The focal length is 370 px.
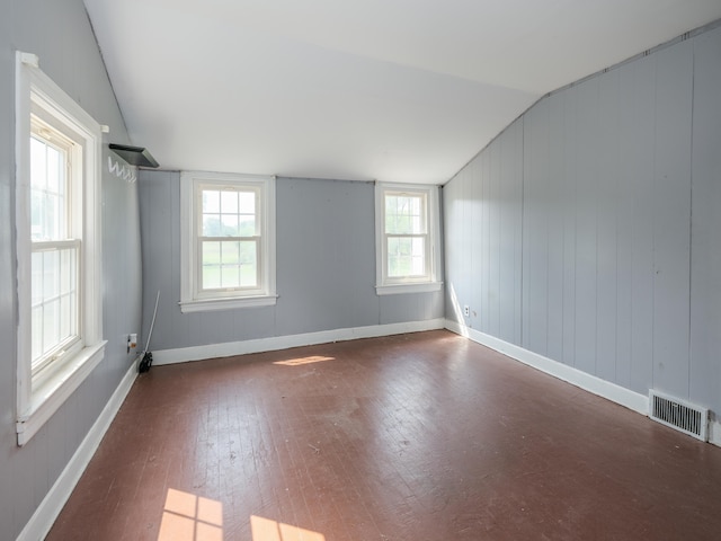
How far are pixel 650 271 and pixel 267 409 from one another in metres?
3.07

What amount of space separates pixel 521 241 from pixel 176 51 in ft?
11.4

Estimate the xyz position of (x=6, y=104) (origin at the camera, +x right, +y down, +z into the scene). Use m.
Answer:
(-1.32, -0.62, 1.37)

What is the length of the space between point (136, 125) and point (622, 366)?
4.55m

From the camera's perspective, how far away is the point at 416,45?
8.64 feet

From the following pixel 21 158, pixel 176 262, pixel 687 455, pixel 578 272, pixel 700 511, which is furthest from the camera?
pixel 176 262

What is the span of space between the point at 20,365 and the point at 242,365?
2536 millimetres

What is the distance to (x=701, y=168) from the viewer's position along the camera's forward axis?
2400 millimetres

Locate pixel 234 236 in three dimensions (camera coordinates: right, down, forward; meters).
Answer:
(-1.46, -0.40, 4.29)

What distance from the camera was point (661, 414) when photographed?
2646mm

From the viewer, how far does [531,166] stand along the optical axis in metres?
3.73

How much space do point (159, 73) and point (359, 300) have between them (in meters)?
3.23

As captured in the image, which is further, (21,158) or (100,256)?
(100,256)

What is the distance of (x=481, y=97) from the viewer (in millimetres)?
3414

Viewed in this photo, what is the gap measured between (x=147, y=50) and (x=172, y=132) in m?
0.93

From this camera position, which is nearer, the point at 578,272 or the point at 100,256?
the point at 100,256

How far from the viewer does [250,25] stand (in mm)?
2398

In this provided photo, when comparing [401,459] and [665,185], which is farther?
[665,185]

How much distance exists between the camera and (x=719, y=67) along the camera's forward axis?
2.29 meters

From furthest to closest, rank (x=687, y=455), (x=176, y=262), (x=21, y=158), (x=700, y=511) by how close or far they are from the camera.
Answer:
1. (x=176, y=262)
2. (x=687, y=455)
3. (x=700, y=511)
4. (x=21, y=158)

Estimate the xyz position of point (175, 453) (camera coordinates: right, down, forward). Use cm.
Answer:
(-114, 113, 227)

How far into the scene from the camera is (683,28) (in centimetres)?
240

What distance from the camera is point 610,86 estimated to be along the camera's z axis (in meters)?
2.93
